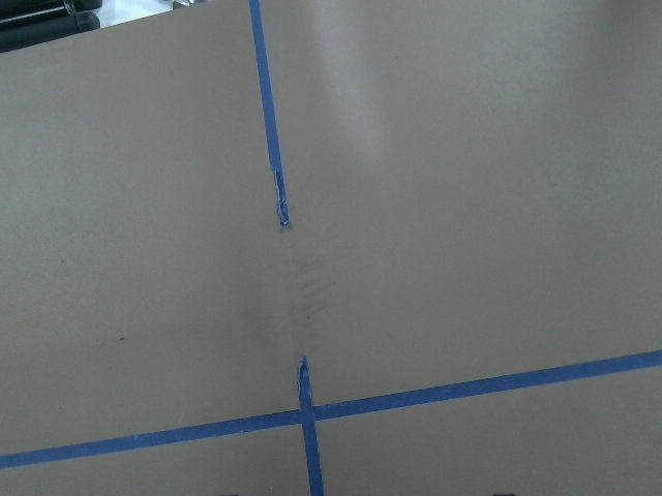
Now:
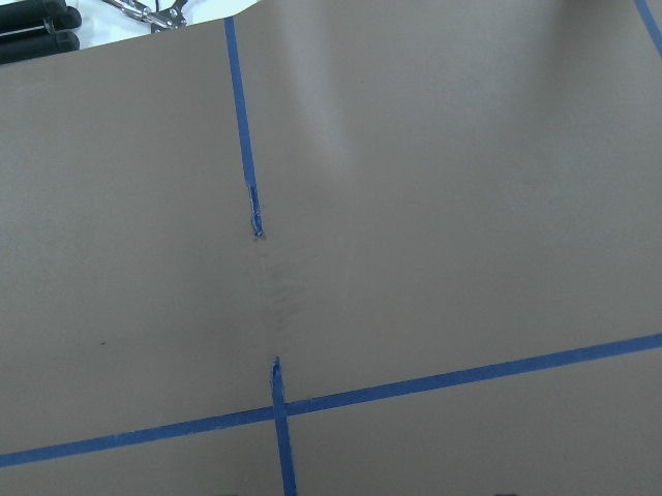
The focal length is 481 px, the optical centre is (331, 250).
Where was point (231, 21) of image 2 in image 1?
out of view
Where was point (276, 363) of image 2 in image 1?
[303, 363]
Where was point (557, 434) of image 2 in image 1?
[616, 448]
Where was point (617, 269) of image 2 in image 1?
out of view
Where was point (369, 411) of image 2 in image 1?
[405, 418]
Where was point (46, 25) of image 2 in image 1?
[66, 6]
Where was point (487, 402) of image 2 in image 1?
[537, 411]
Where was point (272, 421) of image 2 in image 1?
[299, 425]
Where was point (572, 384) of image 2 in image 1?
[634, 393]
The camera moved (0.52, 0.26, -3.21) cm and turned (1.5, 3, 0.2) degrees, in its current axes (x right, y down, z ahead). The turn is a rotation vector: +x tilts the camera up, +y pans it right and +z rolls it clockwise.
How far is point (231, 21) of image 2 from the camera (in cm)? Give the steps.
In image 1: out of view, so can't triangulate
Estimated depth ≈ 50.6 cm
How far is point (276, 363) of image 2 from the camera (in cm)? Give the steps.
In image 1: (303, 363)
Lens distortion: small
Without the rotation = (303, 363) rotated by (-1.5, -3, -0.2) degrees = (278, 377)
Shift in y = 377 - 363 = 14 px
Pixels from centre = 377 - 250 = 127 px
Depth = (focal length · move down - pixels from centre · move ahead) / shift = (481 · 0.26 - 127 · (-3.21)) / 14 = (125.06 - (-407.67)) / 14 = 532.73 / 14 = 38.1 cm
